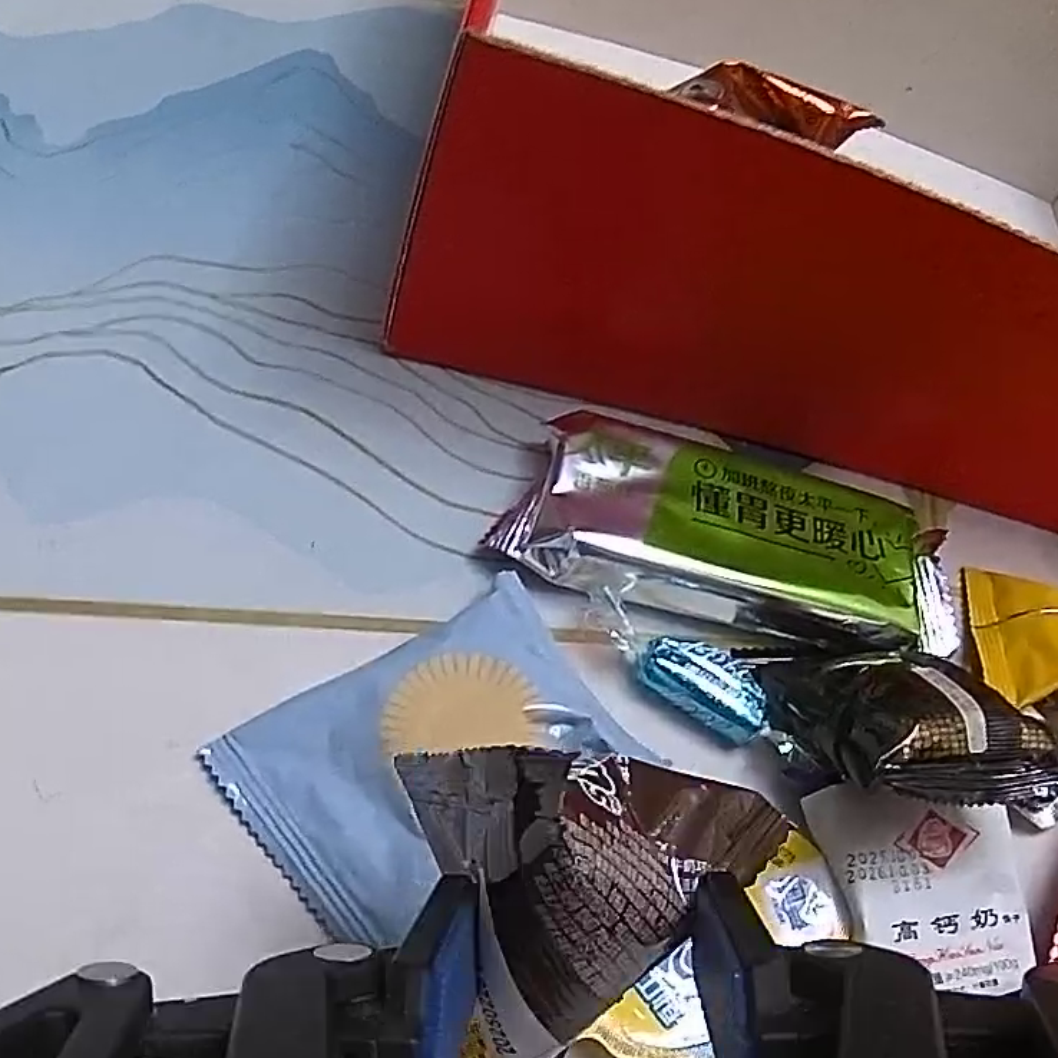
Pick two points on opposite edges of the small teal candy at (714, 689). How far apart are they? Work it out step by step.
Actual span ≈ 3.5 cm
Edges: (647, 644), (768, 726)
Span in pixels = sqrt((768 - 647)^2 + (726 - 644)^2) = 146 px
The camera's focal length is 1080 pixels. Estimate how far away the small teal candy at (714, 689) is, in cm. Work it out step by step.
Distance from the camera = focal length * actual span / span in pixels = 1080 * 3.5 / 146 = 25.9 cm
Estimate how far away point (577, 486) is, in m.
0.26
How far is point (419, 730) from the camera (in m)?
0.22
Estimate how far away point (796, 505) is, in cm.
27.8
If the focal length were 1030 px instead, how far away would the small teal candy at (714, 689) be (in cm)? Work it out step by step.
Distance from the camera = focal length * actual span / span in pixels = 1030 * 3.5 / 146 = 24.7 cm
